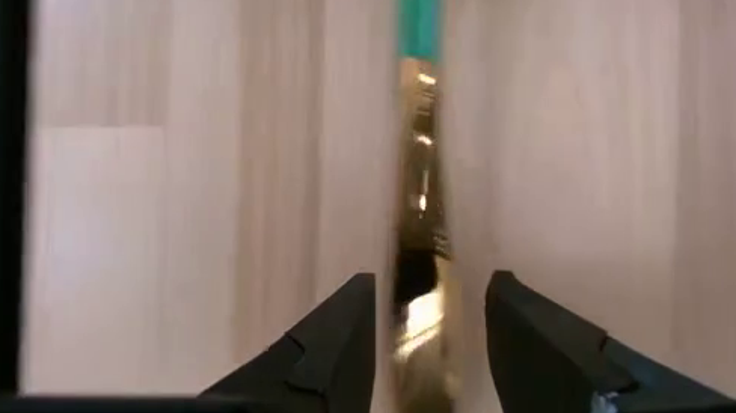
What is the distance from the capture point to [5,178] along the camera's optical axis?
152mm

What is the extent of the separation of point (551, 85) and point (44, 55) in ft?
0.491

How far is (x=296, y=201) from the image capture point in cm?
13.7

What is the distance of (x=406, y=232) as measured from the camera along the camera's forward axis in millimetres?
130

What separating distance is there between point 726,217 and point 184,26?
155mm

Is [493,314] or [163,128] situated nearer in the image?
[493,314]

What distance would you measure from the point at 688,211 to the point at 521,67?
56 millimetres

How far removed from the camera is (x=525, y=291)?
0.090 m

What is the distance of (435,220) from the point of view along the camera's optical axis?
12.9cm

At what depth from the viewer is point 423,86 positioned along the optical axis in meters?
0.131

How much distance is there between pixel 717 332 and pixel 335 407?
0.106m

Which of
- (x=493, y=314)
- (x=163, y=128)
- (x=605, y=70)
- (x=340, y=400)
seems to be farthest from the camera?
(x=163, y=128)

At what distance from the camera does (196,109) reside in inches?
5.66

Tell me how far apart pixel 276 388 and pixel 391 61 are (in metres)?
0.098

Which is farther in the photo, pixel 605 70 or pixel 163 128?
pixel 163 128

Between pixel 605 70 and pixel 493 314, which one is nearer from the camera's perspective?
pixel 493 314

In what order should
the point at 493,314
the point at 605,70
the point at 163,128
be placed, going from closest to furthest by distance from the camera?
the point at 493,314
the point at 605,70
the point at 163,128

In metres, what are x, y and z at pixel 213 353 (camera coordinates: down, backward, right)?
(0.041, -0.139, -0.043)

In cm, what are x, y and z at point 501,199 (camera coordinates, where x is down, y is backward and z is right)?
(-0.2, -12.7, 3.5)

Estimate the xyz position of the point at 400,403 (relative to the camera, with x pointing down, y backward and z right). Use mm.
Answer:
(51, -126, 8)

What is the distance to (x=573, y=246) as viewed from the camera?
123mm

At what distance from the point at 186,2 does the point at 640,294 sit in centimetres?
14.8

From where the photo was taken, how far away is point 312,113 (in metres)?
0.137
